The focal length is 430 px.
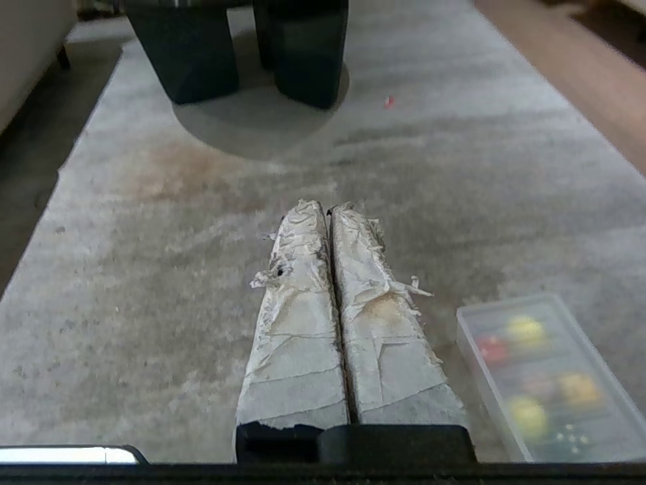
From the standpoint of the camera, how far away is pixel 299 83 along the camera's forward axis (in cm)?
133.3

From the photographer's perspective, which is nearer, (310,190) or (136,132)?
(310,190)

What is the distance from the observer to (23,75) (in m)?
1.24

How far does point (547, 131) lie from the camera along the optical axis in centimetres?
123.9

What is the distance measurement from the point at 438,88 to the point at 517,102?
23.8cm

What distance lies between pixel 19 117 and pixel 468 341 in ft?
5.17

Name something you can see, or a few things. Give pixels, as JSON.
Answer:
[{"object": "clear box", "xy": [556, 377]}]

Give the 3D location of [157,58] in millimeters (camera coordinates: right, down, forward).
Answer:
(-499, -555, 1279)

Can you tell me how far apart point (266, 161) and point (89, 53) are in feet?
3.83

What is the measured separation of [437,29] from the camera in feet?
5.67

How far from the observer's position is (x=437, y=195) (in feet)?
3.52

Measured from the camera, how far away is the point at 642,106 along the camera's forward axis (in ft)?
4.28

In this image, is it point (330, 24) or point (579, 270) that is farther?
point (330, 24)

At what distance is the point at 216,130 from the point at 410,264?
0.75 meters

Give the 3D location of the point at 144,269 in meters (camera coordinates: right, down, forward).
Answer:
(-0.400, 0.060, 0.944)

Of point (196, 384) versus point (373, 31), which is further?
point (373, 31)

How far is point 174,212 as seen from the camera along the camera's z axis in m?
1.07

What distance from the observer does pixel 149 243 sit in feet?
3.28
